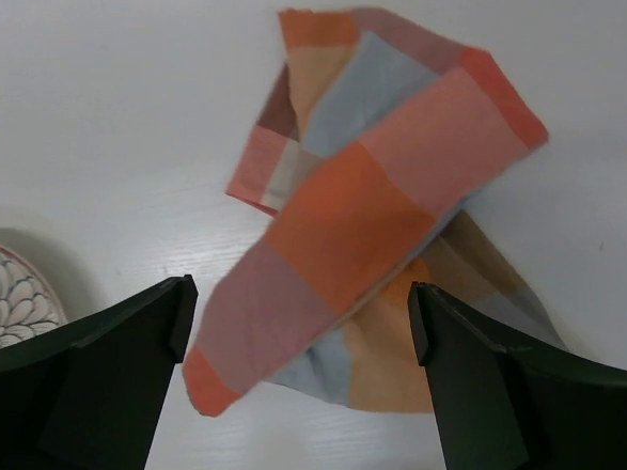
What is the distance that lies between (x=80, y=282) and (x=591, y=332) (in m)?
0.442

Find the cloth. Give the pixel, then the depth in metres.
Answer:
(380, 207), 0.319 metres

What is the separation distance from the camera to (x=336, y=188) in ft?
1.047

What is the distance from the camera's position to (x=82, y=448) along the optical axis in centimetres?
8.6

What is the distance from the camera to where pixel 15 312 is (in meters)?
0.378

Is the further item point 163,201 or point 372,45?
point 163,201

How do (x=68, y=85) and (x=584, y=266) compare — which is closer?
(x=584, y=266)

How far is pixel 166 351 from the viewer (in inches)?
5.16

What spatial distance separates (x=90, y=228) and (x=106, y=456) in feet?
1.068

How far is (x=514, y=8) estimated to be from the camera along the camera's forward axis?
0.344 m

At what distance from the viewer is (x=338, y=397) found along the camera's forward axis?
355mm

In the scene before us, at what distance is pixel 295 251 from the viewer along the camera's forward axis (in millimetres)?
324

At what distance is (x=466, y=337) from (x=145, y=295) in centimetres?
9.1

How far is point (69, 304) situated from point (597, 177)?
1.541 ft

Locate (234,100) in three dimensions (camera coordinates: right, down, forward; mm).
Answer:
(-68, -115, 363)

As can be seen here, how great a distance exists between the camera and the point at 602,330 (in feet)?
1.102

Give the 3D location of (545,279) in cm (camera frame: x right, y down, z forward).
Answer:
(19.1, 3.6, 34.1)

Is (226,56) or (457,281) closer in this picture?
(457,281)
